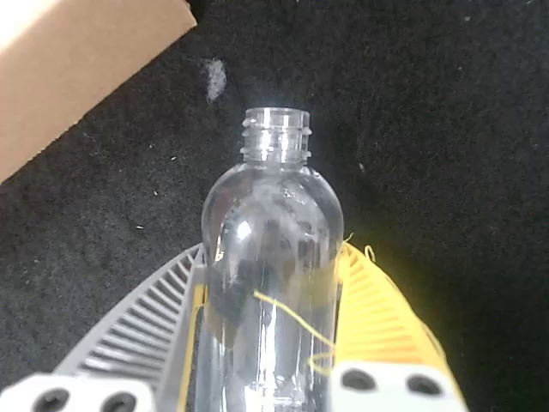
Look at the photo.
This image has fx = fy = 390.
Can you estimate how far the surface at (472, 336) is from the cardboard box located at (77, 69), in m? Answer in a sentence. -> It comes to 0.155 m.
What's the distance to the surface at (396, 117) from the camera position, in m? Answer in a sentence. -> It's 0.132 m away.
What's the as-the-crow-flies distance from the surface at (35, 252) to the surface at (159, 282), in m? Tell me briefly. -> Around 0.080 m.
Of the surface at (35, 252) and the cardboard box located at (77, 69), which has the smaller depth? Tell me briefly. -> The cardboard box located at (77, 69), I think.
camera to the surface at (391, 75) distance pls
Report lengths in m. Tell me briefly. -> Roughly 0.131 m from the viewpoint.
